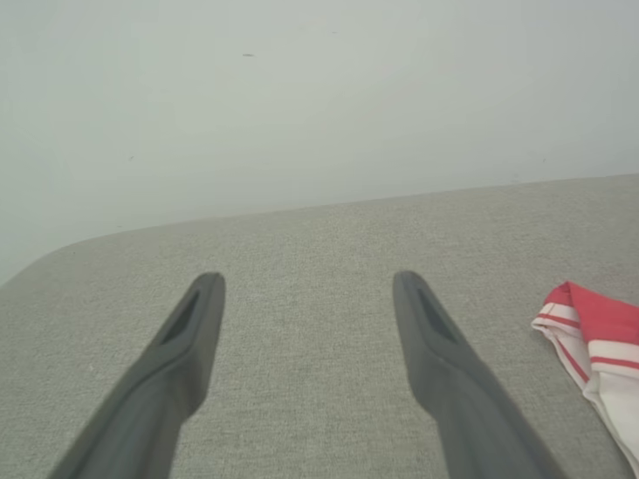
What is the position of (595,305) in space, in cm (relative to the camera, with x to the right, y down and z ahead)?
(15.8, 3.8, 23.7)

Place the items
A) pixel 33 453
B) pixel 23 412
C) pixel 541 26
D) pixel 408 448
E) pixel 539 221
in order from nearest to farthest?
pixel 408 448 → pixel 33 453 → pixel 23 412 → pixel 539 221 → pixel 541 26

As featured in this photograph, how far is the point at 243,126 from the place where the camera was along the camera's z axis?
2.076 feet

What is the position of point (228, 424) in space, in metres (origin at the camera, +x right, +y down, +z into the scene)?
(-0.051, 0.104, 0.237)

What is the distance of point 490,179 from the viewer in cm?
65.3

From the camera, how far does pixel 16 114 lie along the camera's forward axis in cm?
64.1

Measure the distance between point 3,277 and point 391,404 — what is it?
2.759 ft

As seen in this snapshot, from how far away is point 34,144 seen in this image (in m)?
0.662

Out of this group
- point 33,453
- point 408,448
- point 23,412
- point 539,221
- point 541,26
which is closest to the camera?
point 408,448

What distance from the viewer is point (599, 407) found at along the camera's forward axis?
210mm

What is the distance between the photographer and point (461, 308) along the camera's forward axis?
11.38 inches

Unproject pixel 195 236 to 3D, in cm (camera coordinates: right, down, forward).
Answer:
(-13.6, -0.3, 46.9)

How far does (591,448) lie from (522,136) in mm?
524

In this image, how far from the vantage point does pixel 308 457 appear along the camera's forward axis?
0.700 ft

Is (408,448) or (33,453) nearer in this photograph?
(408,448)

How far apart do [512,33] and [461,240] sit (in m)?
0.359

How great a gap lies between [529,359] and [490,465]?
0.214 meters

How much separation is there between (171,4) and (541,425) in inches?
24.37

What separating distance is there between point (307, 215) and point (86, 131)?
1.315 feet

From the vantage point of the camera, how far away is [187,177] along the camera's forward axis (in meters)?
0.674

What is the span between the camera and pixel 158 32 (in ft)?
1.905

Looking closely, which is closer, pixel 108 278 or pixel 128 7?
pixel 108 278

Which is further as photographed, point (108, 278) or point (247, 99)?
point (247, 99)
